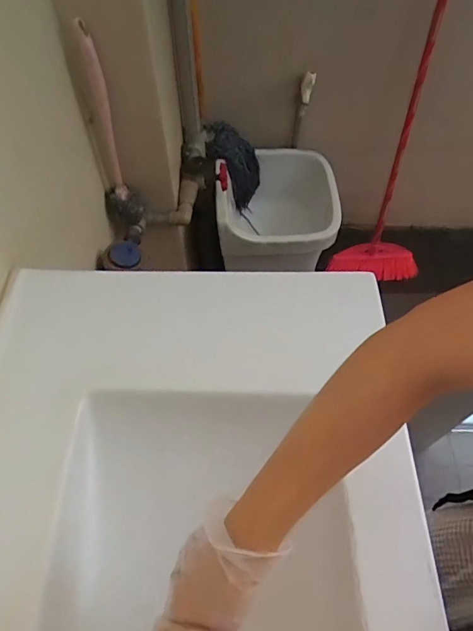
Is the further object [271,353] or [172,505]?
[271,353]

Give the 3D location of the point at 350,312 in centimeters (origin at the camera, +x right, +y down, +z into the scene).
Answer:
(14.4, -0.4, 54.9)

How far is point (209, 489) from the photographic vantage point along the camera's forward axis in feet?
1.61

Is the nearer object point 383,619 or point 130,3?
point 383,619

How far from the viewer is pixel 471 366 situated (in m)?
0.26

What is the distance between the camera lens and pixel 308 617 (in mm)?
440

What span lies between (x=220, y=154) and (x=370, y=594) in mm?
1020

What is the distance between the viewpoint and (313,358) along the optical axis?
56.0cm

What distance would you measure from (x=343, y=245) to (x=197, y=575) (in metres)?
1.29

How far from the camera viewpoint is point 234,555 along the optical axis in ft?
1.08

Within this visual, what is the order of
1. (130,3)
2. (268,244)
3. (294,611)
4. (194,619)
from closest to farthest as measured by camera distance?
(194,619) → (294,611) → (130,3) → (268,244)

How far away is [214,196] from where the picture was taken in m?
1.06

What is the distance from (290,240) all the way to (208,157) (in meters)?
0.30

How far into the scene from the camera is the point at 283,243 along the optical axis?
3.692ft

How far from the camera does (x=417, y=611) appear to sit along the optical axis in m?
0.36

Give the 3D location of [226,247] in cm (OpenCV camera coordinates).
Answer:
(-2.7, -17.5, 112.7)

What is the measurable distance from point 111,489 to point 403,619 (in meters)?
0.30

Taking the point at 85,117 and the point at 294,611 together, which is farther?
the point at 85,117

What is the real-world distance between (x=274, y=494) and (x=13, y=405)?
294mm

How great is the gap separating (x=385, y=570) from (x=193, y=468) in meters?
0.22

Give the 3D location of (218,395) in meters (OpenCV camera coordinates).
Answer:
(-0.020, 0.087, 0.475)

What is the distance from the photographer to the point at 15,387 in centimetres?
46.3

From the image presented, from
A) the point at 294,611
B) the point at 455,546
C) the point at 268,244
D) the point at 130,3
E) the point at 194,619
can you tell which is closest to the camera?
the point at 194,619
